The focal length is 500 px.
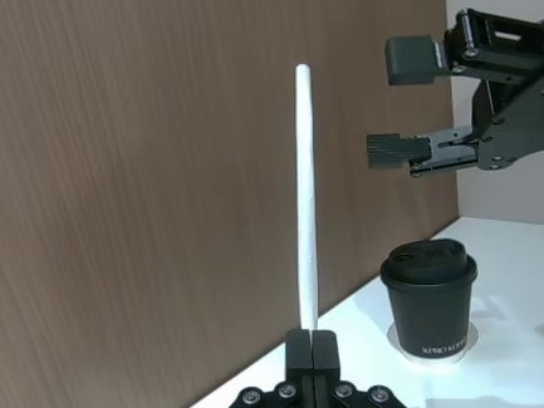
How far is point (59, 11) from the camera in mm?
362

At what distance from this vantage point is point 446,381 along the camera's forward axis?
43.8 centimetres

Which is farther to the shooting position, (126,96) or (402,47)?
(126,96)

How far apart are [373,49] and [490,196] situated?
0.347 meters

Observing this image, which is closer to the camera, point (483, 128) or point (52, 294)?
point (483, 128)

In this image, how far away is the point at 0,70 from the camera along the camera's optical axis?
33.7cm

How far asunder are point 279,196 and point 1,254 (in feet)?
0.905

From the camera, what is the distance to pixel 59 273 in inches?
14.77

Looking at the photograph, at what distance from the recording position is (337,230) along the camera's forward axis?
2.016 ft

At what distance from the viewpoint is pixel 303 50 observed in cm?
54.2

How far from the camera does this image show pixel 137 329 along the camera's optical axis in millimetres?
428

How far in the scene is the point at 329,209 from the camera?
600 millimetres

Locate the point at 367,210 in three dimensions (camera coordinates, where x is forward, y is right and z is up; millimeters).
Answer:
(657, 128, -9)

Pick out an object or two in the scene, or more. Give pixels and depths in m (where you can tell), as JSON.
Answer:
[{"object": "black cup", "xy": [430, 300], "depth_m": 0.423}, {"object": "straw", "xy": [304, 197]}]

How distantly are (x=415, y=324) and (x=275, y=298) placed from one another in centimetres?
16.4

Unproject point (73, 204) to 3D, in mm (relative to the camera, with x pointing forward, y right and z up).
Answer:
(379, -149, 0)

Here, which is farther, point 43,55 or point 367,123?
point 367,123

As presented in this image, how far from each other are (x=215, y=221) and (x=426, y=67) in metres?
0.315
